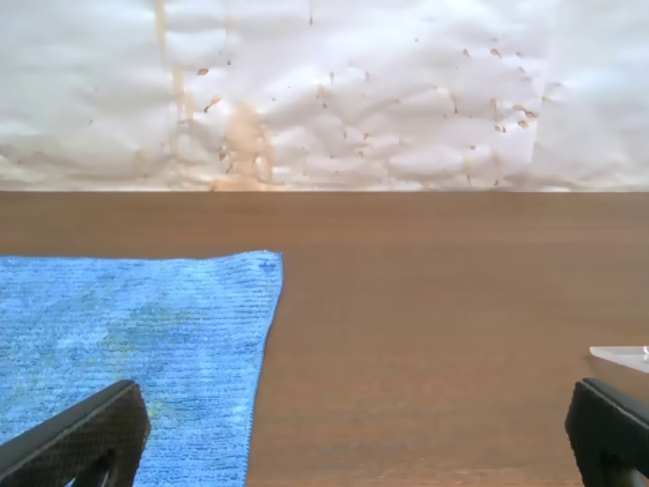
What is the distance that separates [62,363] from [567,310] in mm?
420

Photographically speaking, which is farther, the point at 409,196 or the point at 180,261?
the point at 409,196

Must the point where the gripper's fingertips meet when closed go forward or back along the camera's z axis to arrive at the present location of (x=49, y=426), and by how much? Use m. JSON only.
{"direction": "back", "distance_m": 0.018}

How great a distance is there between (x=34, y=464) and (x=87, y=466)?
1.4cm

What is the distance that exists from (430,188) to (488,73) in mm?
166

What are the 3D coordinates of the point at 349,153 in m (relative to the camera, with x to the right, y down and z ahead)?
(0.035, -0.123, 0.602)

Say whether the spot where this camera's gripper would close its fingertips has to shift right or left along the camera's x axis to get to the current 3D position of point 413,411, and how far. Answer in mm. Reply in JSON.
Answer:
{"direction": "right", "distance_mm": 55}

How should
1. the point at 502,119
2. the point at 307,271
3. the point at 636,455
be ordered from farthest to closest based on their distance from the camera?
the point at 502,119, the point at 307,271, the point at 636,455

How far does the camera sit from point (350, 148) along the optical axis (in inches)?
23.56

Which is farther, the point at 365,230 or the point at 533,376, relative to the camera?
the point at 365,230

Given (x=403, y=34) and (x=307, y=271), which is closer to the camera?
(x=307, y=271)

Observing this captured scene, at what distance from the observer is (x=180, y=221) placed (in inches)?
21.73

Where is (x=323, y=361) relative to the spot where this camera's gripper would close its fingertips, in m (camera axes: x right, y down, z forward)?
(-0.005, 0.055, 0.241)

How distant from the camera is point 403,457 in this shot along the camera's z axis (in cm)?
26.5

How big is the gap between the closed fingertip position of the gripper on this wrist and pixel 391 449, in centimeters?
20.1

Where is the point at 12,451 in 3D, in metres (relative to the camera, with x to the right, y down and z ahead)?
(-0.049, 0.033, 0.071)

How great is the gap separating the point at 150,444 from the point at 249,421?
0.199 ft

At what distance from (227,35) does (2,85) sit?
11.89 inches

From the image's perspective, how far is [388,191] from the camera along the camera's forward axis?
0.617m

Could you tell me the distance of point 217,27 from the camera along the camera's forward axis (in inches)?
21.08

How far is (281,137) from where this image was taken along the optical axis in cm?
59.6

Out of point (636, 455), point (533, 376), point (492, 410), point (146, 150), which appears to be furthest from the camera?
point (146, 150)

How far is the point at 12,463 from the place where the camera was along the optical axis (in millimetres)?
68

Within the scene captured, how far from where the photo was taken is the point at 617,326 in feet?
1.191

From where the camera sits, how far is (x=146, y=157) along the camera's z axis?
0.615 meters

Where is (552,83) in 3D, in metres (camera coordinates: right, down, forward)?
(0.294, -0.207, 0.549)

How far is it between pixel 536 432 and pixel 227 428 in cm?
20.0
